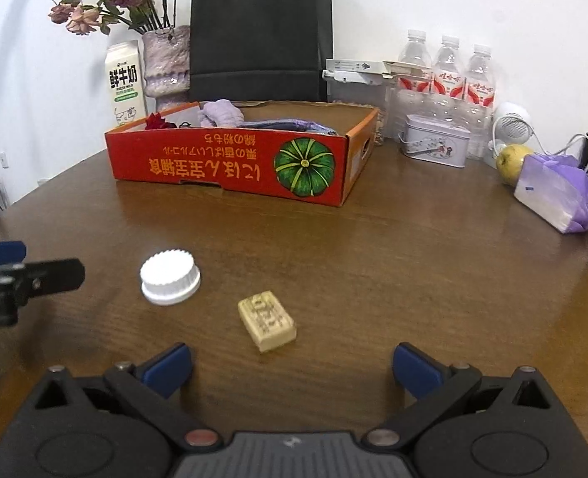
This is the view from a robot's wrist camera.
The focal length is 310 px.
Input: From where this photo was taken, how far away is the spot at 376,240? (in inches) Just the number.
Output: 9.7
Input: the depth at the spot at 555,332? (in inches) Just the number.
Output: 6.0
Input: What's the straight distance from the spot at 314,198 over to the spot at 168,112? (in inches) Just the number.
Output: 12.9
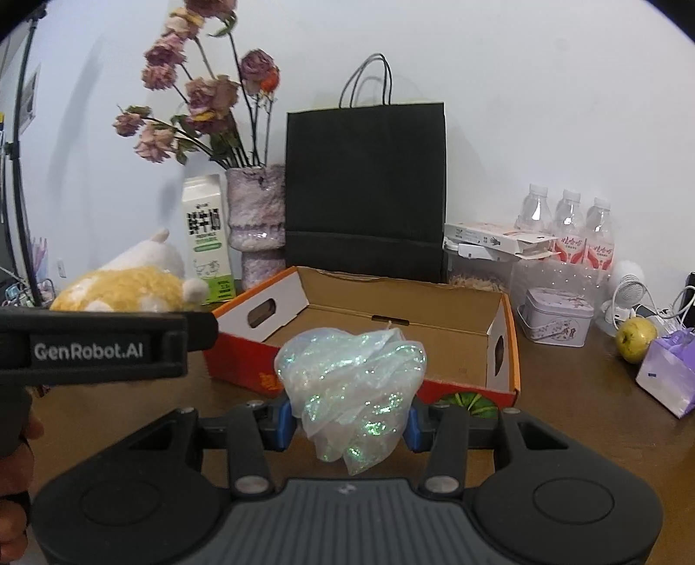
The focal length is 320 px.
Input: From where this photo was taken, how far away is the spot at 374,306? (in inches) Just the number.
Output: 19.2
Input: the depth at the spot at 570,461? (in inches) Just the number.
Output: 2.1
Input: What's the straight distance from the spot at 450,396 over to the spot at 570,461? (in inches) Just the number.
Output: 7.4
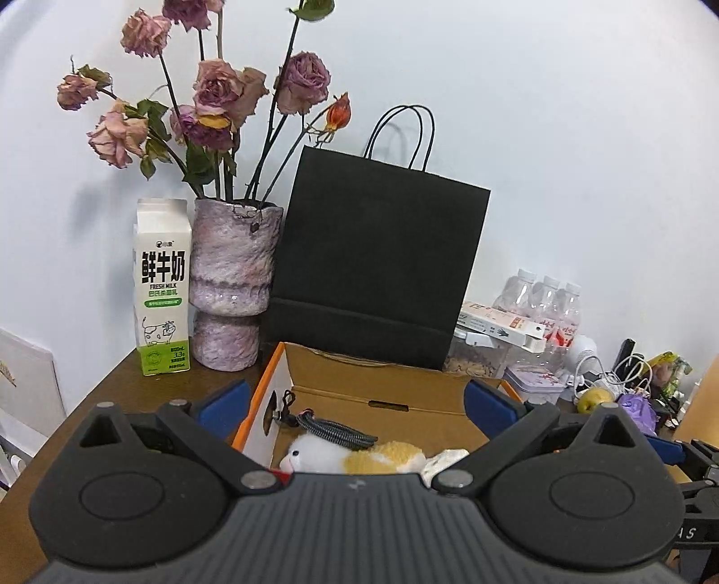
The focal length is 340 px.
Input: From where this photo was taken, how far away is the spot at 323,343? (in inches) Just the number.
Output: 17.6
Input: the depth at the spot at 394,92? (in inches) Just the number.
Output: 17.9
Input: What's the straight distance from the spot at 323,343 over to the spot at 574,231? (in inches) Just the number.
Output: 20.2
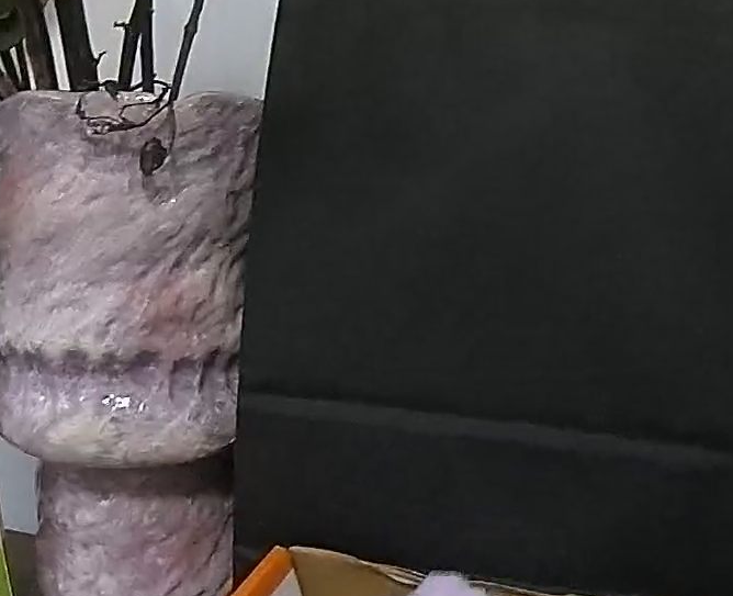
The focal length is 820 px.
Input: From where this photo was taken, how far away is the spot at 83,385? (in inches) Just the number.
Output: 12.0
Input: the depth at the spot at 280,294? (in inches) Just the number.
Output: 11.9
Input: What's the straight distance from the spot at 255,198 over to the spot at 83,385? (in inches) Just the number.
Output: 3.8
